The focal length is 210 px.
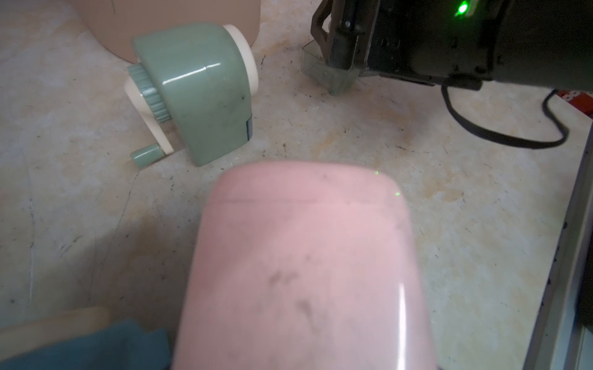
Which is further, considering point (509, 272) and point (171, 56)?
point (509, 272)

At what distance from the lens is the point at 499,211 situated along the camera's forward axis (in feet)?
0.73

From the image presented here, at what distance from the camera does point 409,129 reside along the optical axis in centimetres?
25.1

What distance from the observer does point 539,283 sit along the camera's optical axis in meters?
0.20

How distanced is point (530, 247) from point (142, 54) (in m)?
0.36

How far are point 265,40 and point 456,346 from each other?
0.36 meters

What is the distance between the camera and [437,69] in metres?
0.13

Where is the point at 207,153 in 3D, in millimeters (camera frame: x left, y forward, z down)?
(76, 173, -22)

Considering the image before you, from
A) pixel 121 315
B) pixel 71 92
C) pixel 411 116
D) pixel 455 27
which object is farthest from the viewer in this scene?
pixel 411 116

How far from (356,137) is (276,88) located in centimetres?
10.6

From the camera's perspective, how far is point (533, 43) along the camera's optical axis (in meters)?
0.09

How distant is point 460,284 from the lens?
0.600 ft

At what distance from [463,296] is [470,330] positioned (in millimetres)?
23

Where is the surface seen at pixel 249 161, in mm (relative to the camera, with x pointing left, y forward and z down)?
(47, 196, -19)

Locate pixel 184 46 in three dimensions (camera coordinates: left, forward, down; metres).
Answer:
(0.069, 0.125, -0.077)

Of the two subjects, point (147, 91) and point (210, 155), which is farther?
point (210, 155)

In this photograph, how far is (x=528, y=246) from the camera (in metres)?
0.21

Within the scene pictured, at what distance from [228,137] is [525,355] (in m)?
0.29

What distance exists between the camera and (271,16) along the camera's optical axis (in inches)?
11.82

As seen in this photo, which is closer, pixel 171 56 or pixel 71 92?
pixel 171 56

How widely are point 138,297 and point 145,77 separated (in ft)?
0.43

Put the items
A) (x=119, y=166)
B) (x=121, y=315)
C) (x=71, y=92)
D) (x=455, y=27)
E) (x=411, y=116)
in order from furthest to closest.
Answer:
1. (x=411, y=116)
2. (x=71, y=92)
3. (x=119, y=166)
4. (x=121, y=315)
5. (x=455, y=27)

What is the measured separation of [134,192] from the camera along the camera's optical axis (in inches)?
6.56
